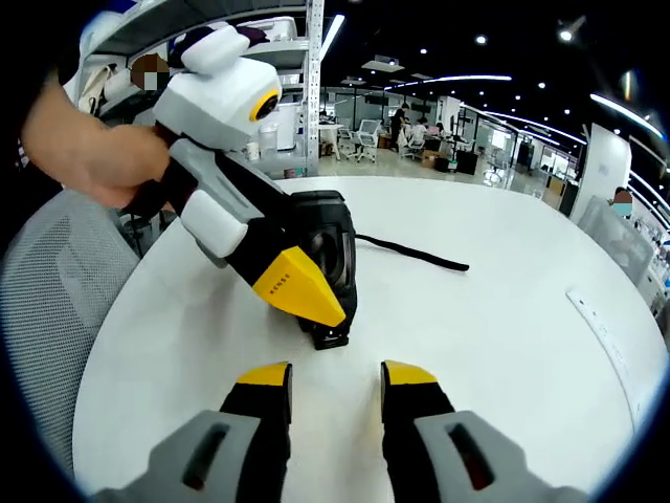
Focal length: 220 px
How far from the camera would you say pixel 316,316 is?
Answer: around 4.3 inches
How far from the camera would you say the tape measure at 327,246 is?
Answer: around 5.3 inches
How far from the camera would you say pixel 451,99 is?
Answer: around 158.0 inches
